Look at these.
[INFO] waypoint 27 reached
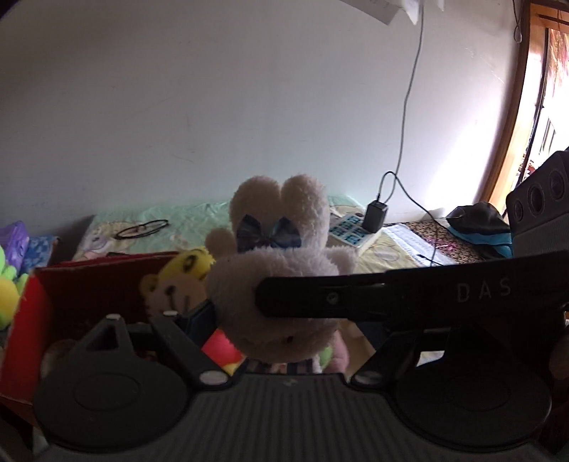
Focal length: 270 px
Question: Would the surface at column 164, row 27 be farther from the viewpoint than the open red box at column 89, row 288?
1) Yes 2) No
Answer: 1

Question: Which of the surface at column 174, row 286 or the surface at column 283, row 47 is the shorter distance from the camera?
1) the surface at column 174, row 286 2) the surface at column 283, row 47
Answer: 1

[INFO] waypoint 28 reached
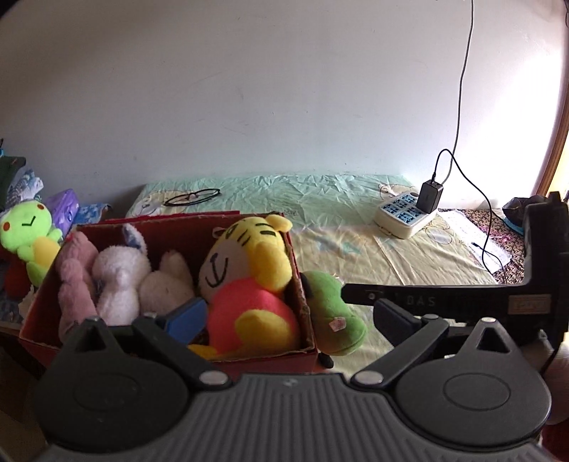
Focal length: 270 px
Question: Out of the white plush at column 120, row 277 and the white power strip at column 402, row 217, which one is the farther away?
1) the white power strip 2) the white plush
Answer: 1

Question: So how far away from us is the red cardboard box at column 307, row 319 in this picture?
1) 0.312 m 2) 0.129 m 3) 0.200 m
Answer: 3

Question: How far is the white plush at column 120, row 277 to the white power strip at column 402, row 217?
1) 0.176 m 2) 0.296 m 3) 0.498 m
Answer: 3

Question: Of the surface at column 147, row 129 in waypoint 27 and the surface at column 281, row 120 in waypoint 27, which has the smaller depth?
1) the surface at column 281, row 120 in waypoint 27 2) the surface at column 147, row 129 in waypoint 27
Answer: 2

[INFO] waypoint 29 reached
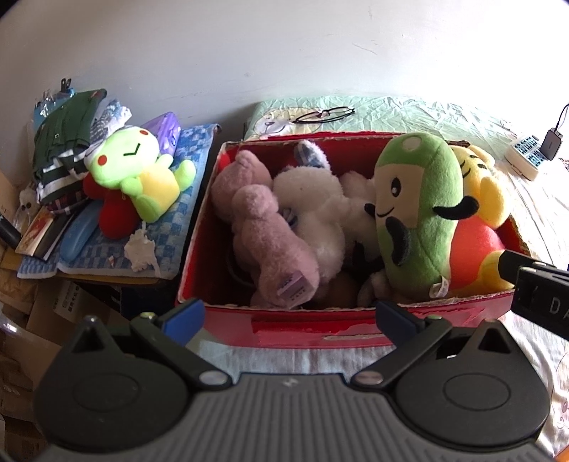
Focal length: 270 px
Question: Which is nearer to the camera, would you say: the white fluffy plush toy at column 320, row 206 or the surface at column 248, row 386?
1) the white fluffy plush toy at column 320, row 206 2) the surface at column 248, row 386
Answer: 2

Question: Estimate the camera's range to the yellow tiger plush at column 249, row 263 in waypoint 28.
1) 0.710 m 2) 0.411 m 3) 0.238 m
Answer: 3

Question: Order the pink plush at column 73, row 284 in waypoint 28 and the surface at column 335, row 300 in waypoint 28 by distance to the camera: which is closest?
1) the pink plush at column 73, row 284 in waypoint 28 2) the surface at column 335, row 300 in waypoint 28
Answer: 1

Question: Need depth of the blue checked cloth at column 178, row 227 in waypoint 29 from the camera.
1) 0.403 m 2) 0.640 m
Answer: 1

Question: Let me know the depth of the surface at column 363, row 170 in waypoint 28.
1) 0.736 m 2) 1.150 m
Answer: 1

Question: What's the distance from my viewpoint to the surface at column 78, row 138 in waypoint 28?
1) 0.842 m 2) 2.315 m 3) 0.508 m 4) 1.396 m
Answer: 3

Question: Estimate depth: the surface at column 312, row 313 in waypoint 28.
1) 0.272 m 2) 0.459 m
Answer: 1

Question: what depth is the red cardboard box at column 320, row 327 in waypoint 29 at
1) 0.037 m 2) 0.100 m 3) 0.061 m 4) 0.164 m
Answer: 4

